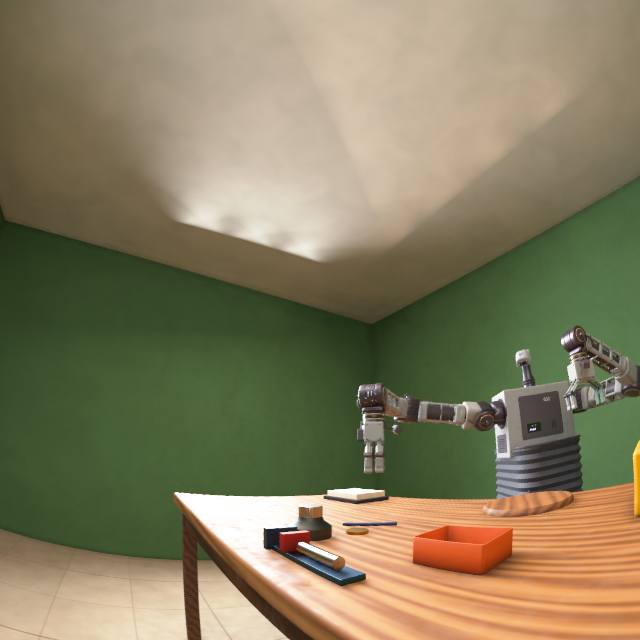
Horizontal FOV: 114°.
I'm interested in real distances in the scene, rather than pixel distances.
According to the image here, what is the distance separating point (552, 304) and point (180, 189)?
295.0 centimetres

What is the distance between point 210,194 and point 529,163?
2.219 meters

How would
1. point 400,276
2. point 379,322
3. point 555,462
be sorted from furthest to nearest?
point 379,322 > point 400,276 > point 555,462

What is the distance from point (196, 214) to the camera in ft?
7.399

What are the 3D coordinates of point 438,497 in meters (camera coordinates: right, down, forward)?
(1.105, 1.656, 2.561)

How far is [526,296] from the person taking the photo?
7.678ft

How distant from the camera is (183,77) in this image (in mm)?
1245

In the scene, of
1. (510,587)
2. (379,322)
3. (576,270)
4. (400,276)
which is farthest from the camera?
(379,322)

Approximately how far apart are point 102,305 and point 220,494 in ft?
6.330

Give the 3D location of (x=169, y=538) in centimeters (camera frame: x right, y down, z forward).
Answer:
(-122.2, 177.5, 200.5)

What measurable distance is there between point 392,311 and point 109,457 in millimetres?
3283

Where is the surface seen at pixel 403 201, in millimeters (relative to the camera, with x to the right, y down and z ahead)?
(593, -842, 2138)

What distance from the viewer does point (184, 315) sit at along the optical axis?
9.192 feet

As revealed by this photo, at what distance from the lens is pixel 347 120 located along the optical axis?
5.117 ft

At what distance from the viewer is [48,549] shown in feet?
4.300

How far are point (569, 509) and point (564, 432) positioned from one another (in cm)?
63.6

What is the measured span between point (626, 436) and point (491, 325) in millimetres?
1529

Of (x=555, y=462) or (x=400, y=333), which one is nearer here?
(x=555, y=462)

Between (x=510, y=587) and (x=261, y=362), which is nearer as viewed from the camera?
(x=510, y=587)

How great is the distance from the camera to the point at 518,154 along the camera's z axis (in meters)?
1.622

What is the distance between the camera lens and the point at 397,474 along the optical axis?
307.3cm

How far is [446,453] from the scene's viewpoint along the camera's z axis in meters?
2.654

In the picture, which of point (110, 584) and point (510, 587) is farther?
point (110, 584)
